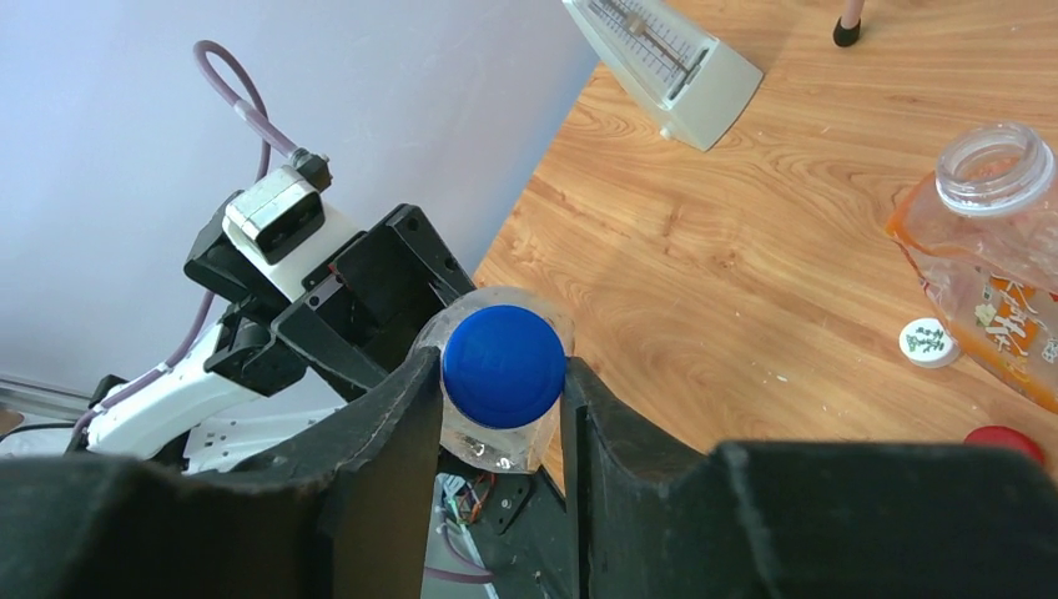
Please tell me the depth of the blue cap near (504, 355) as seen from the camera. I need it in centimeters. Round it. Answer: roughly 13 cm
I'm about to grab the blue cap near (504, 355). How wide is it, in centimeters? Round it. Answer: roughly 3 cm
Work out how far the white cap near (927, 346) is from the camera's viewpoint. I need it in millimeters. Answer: roughly 326 mm
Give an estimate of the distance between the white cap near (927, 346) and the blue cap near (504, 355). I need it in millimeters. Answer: roughly 319 mm
